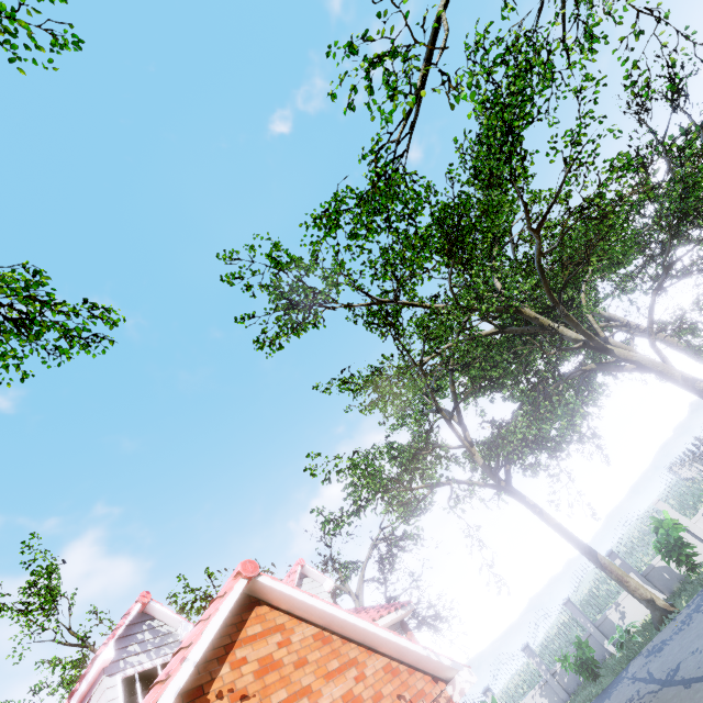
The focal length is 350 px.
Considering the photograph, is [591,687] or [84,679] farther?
[591,687]

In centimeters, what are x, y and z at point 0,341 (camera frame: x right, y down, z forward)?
(-904, -27, 905)

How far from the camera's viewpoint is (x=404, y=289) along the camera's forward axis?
17.8 m

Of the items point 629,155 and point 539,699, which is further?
point 539,699

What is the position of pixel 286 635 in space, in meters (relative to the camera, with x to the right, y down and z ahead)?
(-0.94, 4.06, 5.03)

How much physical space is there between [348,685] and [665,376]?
15.1 meters

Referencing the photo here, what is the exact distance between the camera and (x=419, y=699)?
17.7 feet

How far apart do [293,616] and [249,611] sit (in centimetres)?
74

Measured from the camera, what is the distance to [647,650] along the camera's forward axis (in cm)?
1327

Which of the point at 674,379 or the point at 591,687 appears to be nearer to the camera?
the point at 674,379

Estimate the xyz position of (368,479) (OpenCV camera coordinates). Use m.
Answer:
(0.70, 5.25, 14.41)

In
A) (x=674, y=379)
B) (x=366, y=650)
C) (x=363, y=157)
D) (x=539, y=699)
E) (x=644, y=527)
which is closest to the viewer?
(x=366, y=650)

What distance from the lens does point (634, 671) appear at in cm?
1280

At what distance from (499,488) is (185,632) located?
14.7 metres

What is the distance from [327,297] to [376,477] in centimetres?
768

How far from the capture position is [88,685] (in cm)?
832

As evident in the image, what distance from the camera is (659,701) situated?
9.61 meters

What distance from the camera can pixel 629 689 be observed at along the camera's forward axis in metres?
11.9

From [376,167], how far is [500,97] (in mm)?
5623

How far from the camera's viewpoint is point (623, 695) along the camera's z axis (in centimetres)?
1199

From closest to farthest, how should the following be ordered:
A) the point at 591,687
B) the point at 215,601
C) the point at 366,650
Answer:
the point at 215,601 → the point at 366,650 → the point at 591,687

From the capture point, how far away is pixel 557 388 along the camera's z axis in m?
19.0

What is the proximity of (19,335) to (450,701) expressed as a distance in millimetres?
12033
